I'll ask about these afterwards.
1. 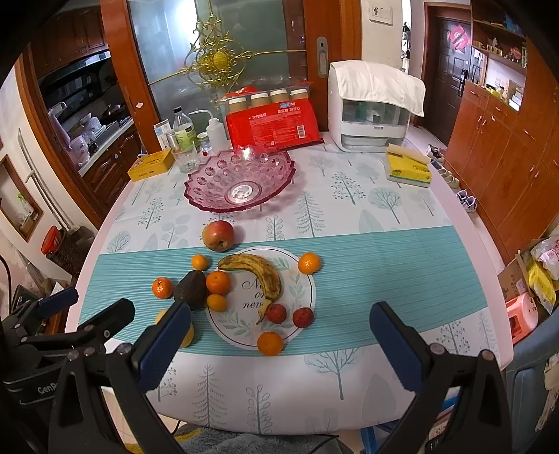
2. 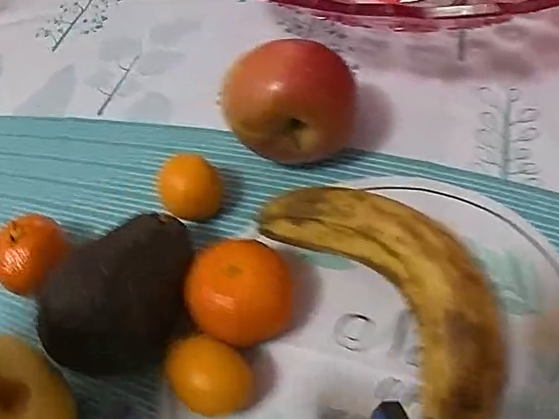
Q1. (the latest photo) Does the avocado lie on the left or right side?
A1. left

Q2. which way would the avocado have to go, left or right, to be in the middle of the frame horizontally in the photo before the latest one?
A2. right

